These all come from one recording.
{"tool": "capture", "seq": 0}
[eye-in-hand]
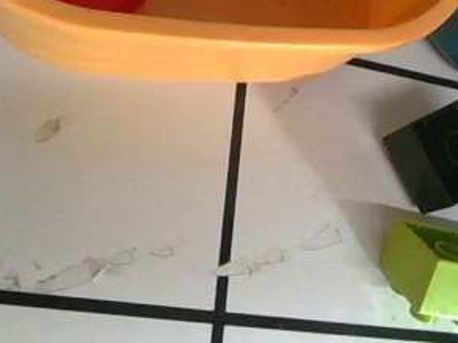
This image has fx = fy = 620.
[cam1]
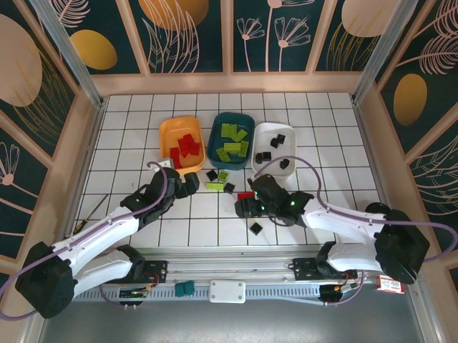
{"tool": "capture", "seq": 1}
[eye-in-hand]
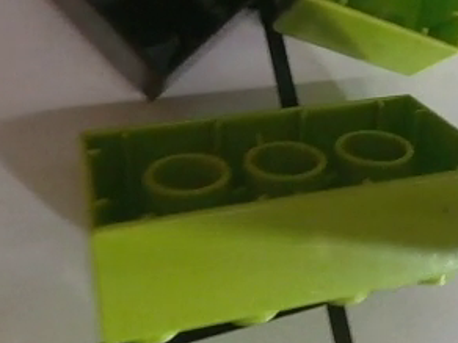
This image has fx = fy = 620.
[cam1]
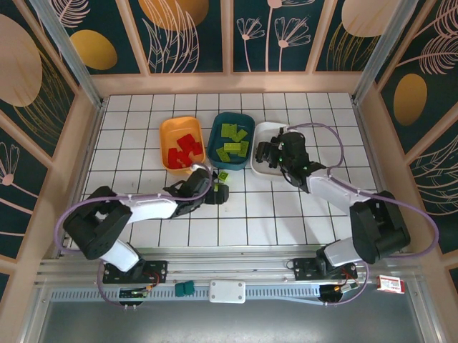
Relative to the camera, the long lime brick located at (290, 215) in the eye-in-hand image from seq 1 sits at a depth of 88 mm.
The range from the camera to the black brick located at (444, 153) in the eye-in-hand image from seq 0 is 216 mm.
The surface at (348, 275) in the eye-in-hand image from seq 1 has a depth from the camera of 94 mm.
